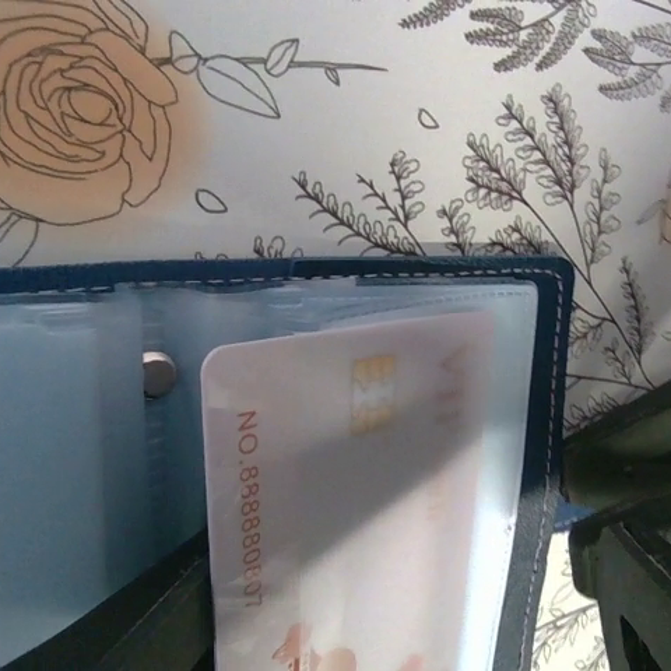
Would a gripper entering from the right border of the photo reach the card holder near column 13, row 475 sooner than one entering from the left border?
No.
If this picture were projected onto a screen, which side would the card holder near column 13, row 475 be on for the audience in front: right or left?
Left.
